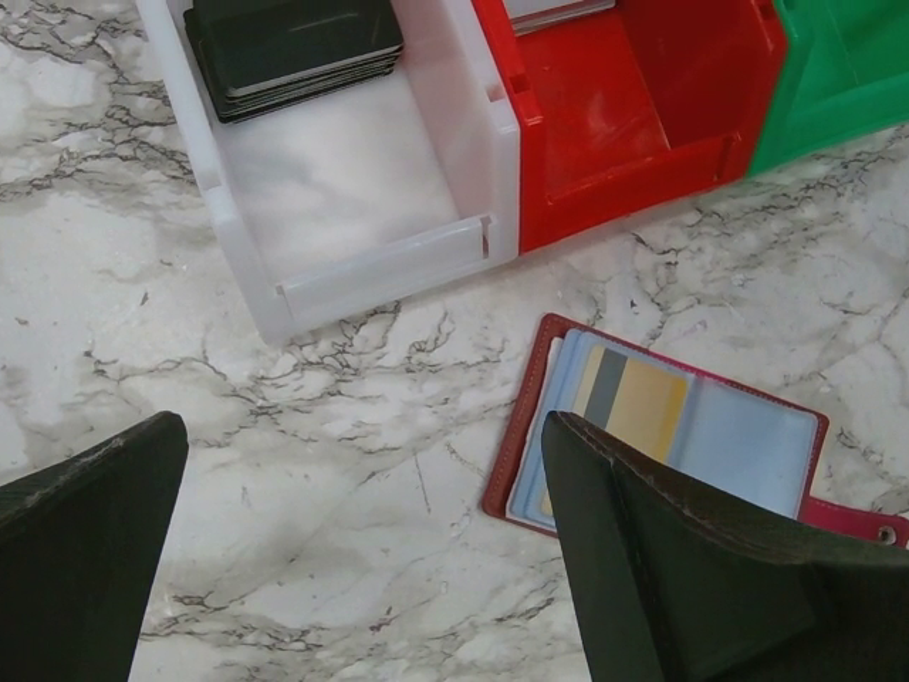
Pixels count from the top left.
Relative to the jaws, the side-to-side position of the green bin at column 881, row 53 is 26.5 centimeters right.
The green bin at column 881, row 53 lies ahead of the gripper tips, along the gripper axis, by 24.2 centimeters.
Straight-line range from the fingertips to the card holder at column 735, row 418: 23.7 centimeters.
